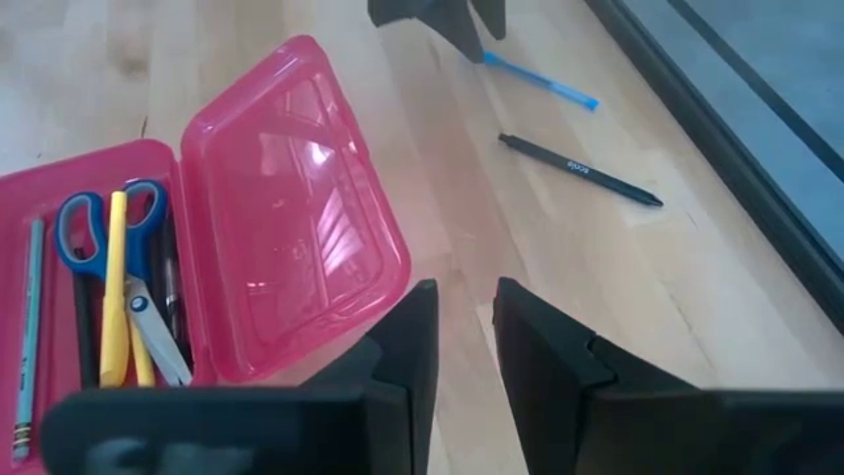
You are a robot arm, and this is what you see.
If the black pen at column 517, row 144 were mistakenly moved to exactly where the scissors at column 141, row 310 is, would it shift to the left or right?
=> left
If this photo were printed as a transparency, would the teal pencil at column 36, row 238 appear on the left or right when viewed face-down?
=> right
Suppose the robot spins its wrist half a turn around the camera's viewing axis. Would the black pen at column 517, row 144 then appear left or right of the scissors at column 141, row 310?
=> left
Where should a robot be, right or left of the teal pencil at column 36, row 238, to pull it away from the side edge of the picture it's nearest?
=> right
